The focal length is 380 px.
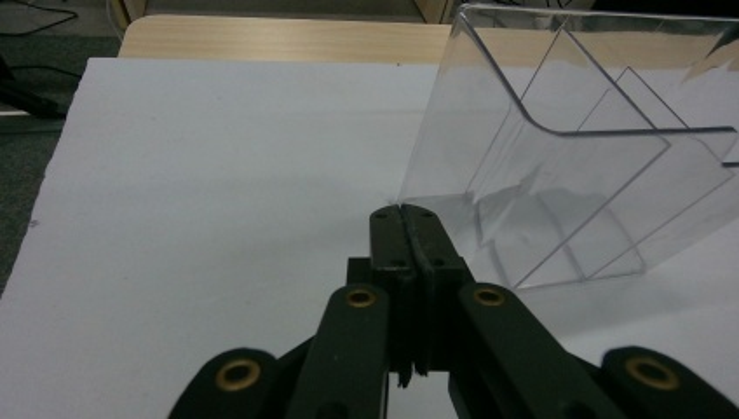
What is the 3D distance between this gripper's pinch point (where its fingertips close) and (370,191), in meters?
0.09

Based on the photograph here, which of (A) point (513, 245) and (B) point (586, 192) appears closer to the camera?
(B) point (586, 192)

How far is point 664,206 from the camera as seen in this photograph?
13.5 centimetres

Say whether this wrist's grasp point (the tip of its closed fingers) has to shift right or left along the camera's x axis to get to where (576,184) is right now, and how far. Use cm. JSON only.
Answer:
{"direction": "right", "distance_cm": 5.3}

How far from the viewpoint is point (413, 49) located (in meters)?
0.33

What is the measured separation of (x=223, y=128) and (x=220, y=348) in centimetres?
12.2

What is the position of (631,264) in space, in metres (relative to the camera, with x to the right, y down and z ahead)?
(0.128, 0.027, 0.184)

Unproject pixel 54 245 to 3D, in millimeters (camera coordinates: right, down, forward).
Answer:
(-132, 15, 157)

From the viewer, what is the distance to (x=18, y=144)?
3.210ft

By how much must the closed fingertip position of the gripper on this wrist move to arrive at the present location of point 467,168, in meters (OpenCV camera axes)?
(0.023, -0.021, 0.013)

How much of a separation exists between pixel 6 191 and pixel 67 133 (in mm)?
998

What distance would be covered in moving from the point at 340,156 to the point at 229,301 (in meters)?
0.10

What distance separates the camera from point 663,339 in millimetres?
176

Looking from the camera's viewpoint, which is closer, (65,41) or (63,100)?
(63,100)

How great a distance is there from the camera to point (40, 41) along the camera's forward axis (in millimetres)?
1264

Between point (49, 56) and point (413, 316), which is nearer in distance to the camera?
point (413, 316)

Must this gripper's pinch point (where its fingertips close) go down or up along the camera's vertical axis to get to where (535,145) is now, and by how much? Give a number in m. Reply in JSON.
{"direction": "up", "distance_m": 0.024}

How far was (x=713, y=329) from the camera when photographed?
18.3 centimetres

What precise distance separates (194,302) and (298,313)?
0.04 m

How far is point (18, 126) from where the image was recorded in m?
1.01

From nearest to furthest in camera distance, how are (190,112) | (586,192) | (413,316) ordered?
1. (413,316)
2. (586,192)
3. (190,112)

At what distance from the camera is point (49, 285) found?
0.482 feet

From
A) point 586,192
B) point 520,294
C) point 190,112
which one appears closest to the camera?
point 586,192

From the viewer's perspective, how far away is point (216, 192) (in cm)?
18.5

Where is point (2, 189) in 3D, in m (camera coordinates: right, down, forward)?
(-0.873, -0.049, 0.896)

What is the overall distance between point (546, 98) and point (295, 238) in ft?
0.42

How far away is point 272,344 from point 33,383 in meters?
0.08
